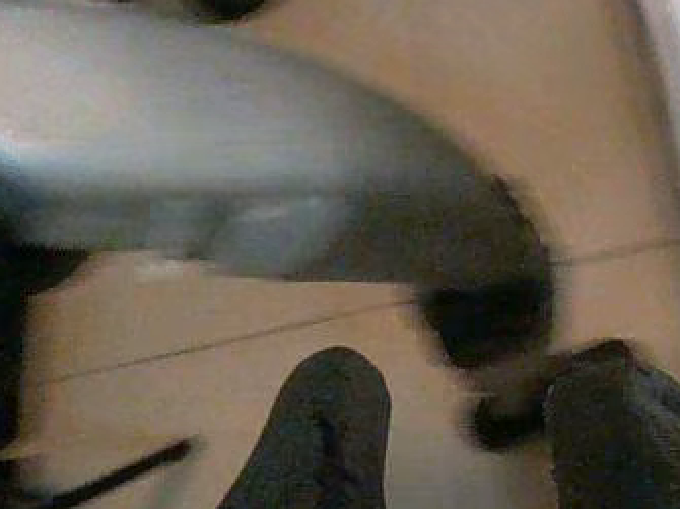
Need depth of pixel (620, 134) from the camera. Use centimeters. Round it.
About 88 cm.
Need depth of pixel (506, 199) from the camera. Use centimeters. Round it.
About 47 cm.
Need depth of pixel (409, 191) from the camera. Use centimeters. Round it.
About 37 cm.
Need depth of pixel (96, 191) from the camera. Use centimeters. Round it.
About 29 cm.
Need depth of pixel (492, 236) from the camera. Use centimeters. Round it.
About 45 cm.
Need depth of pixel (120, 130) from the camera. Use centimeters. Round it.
About 29 cm.
